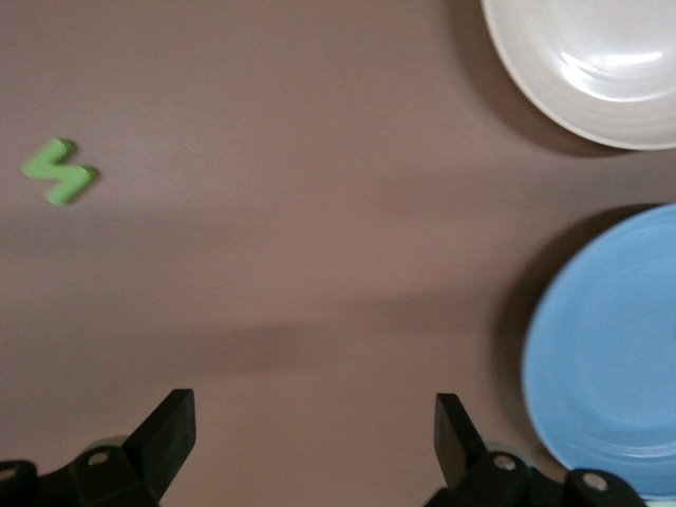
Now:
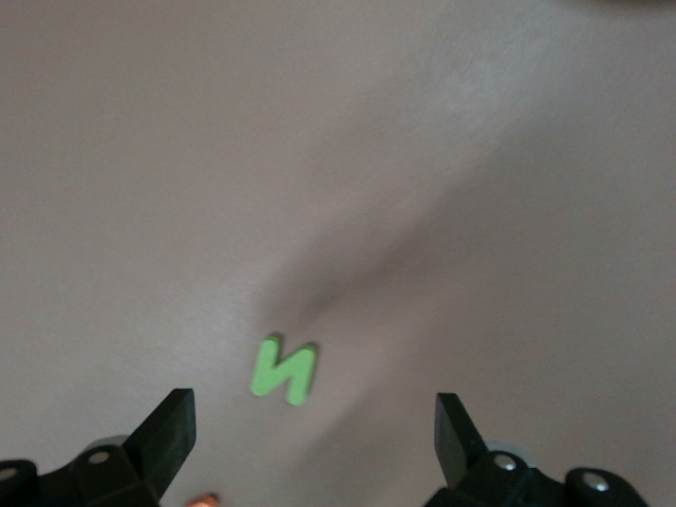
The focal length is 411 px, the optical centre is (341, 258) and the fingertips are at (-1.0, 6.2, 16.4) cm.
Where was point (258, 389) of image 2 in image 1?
[28, 171]
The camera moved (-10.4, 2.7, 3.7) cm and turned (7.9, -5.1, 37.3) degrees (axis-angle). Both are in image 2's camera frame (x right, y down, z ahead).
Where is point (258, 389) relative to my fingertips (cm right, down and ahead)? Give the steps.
Match in image 1: (28, 171)
Lens distortion: small
Corrected for the turn = (28, 171) rotated by (-7.9, 5.1, -37.3) degrees = (105, 413)
Shift in x = 105 − 258 = -153 px
Pixels from centre = 105 − 341 = -236 px
Depth = (focal length × move right − pixels from centre × move ahead) / shift = (411 × (-10.4) − (-236) × 3.7) / (-153) = (-4274.4 − (-873.2)) / (-153) = -3401.2 / (-153) = 22.2 cm
Right of the camera = (x − centre x) × depth / focal length = (258 − 341) × 22.2 / 411 = -4.5 cm
Down from the camera = (y − centre y) × depth / focal length = (389 − 258) × 22.2 / 411 = 7.1 cm
From the fingertips = (right, down, depth) − fingertips = (-4.5, 7.1, 22.2) − (-1.0, 6.2, 16.4) = (-3.5, 0.9, 5.8) cm
Between the fingers? no
